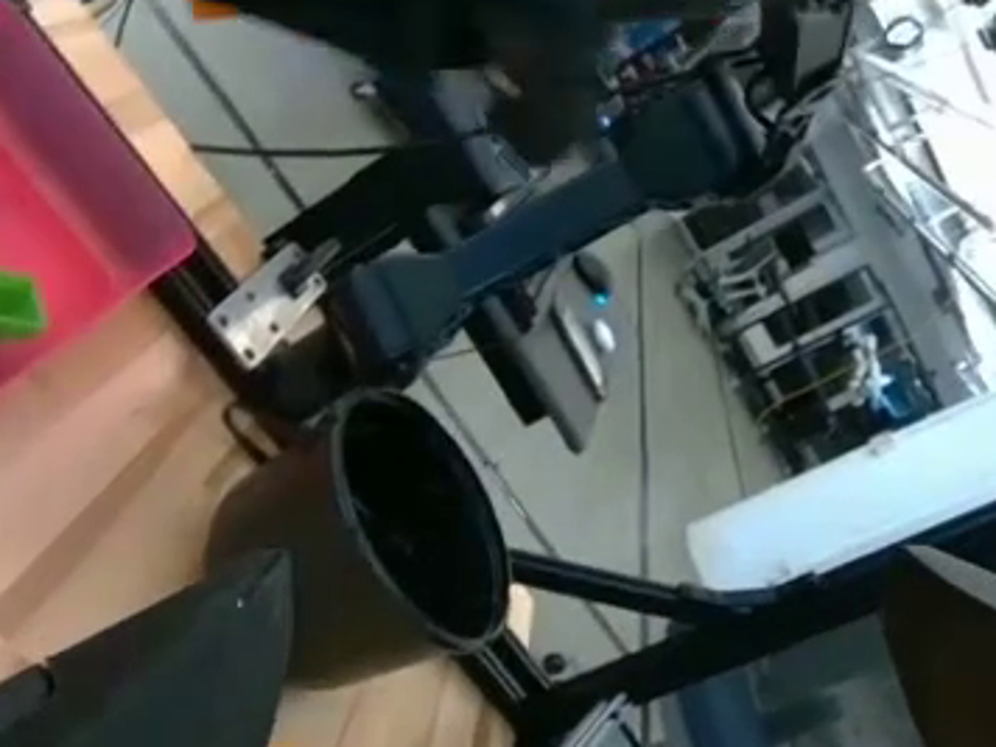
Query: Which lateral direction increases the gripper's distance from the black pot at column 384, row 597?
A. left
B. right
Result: B. right
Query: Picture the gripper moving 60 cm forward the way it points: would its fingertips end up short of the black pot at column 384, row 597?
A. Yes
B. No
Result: B. No
